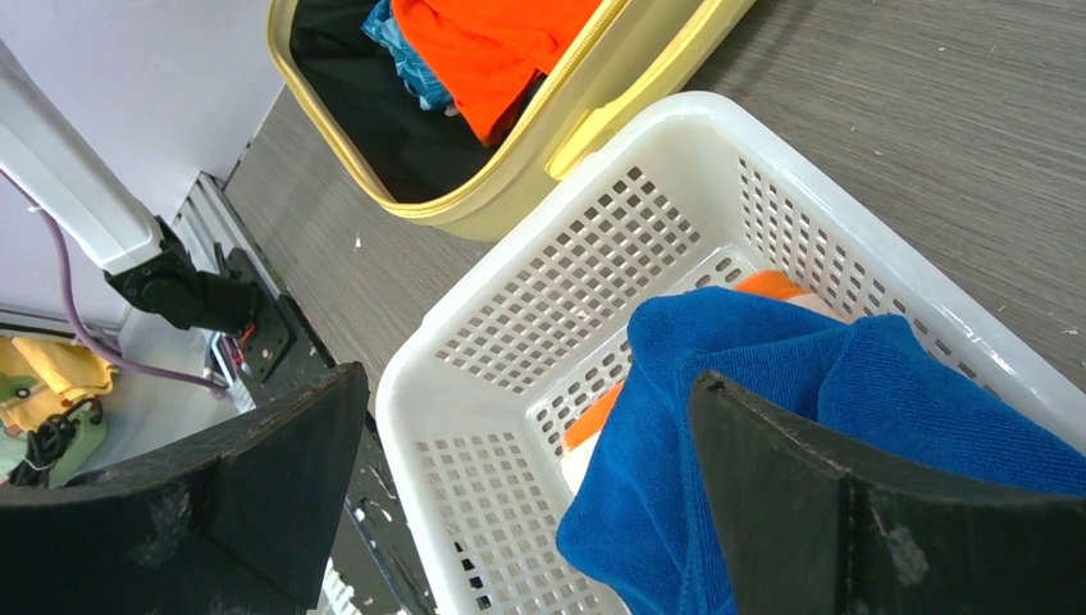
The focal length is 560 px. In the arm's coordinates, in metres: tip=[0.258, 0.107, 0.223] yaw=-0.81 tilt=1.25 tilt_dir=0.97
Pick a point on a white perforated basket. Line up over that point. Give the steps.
White perforated basket: pixel (696, 205)
Spot straight below the gripper: (673, 427)
Offset right in the image ≈ 0.010 m
Offset up in the image ≈ 0.128 m
Image right, in the arm's axes = (cos(yaw), sin(yaw)) = (cos(-0.81), sin(-0.81)) = (0.689, -0.724)
Image up, in the arm's axes = (-sin(yaw), cos(yaw)) = (0.724, 0.689)
Move = offset right × image right + offset up × image up = 0.010 × (0.689, -0.724) + 0.128 × (0.724, 0.689) = (0.100, 0.081) m
Goal = tip + move = (0.258, 0.107) + (0.100, 0.081) = (0.358, 0.188) m
Distance to move = √(0.100² + 0.081²) = 0.129 m
Lined up before the move (within 0.02 m)? 0.129 ≥ 0.02, so no
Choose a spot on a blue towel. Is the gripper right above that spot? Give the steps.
Blue towel: pixel (849, 374)
Spot straight below the gripper: (673, 427)
Offset right in the image ≈ 0.074 m
Offset up in the image ≈ 0.008 m
Image right, in the arm's axes = (cos(yaw), sin(yaw)) = (cos(-0.81), sin(-0.81)) = (0.689, -0.724)
Image up, in the arm's axes = (-sin(yaw), cos(yaw)) = (0.724, 0.689)
Move = offset right × image right + offset up × image up = 0.074 × (0.689, -0.724) + 0.008 × (0.724, 0.689) = (0.057, -0.048) m
Goal = tip + move = (0.258, 0.107) + (0.057, -0.048) = (0.315, 0.059) m
Distance to move = √(0.057² + (-0.048)²) = 0.075 m
Lined up (within 0.02 m)? 0.075 ≥ 0.02, so no
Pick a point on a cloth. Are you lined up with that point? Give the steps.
Cloth: pixel (488, 44)
Spot straight below the gripper: (673, 427)
Offset right in the image ≈ -0.132 m
Offset up in the image ≈ 0.305 m
Image right, in the arm's axes = (cos(yaw), sin(yaw)) = (cos(-0.81), sin(-0.81)) = (0.689, -0.724)
Image up, in the arm's axes = (-sin(yaw), cos(yaw)) = (0.724, 0.689)
Move = offset right × image right + offset up × image up = -0.132 × (0.689, -0.724) + 0.305 × (0.724, 0.689) = (0.130, 0.306) m
Goal = tip + move = (0.258, 0.107) + (0.130, 0.306) = (0.388, 0.413) m
Distance to move = √(0.130² + 0.306²) = 0.332 m
Lined up (within 0.02 m)? 0.332 ≥ 0.02, so no
